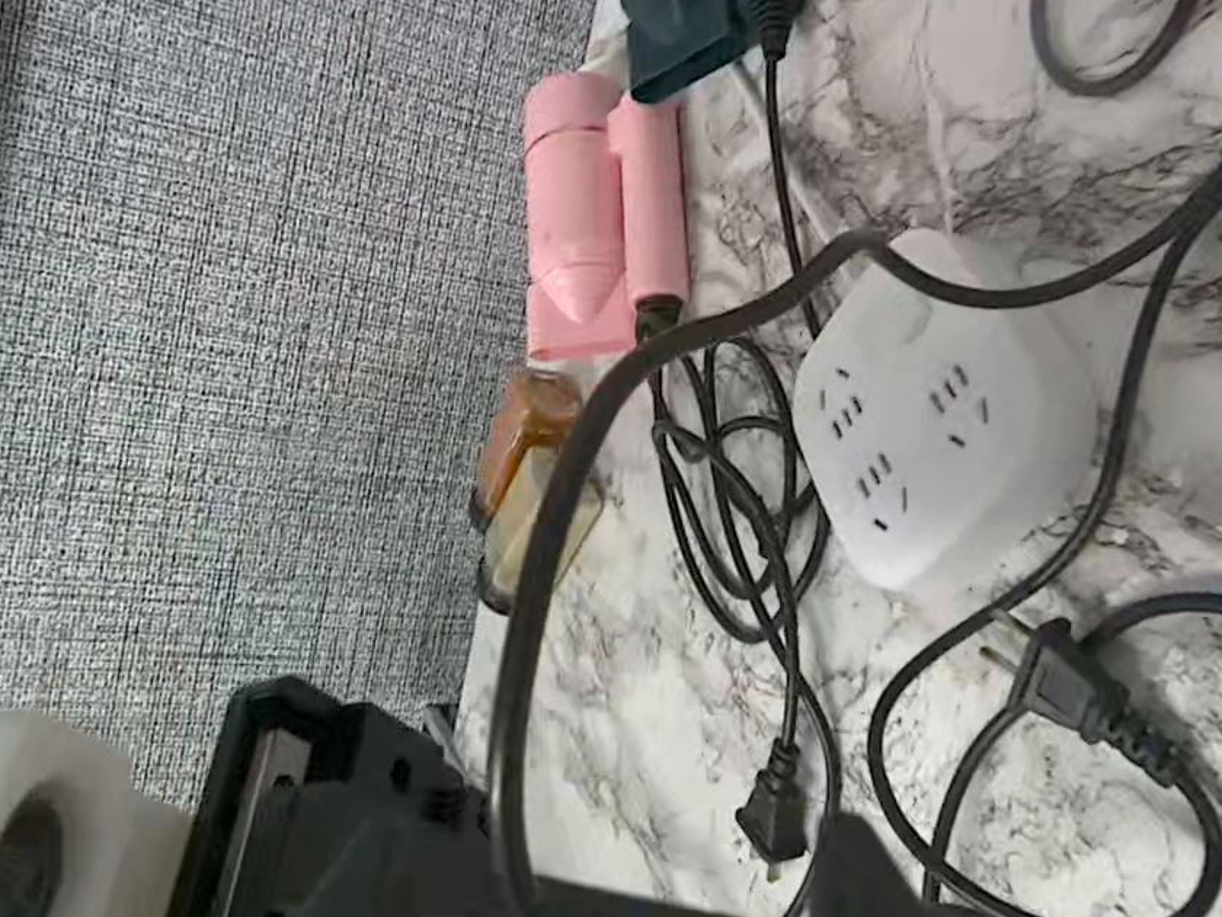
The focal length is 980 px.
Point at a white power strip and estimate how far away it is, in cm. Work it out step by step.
Location: (947, 406)
Endpoints: (904, 589), (971, 309)
Span in pixels = sqrt((971 - 904)^2 + (589 - 309)^2) = 288 px
Actual span: about 9.0 cm
Depth = focal length * actual span / span in pixels = 980 * 9.0 / 288 = 30.6 cm
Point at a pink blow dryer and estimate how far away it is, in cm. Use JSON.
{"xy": [608, 255], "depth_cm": 54.4}
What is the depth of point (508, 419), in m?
0.63
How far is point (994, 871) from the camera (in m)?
0.31
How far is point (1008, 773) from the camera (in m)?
0.31
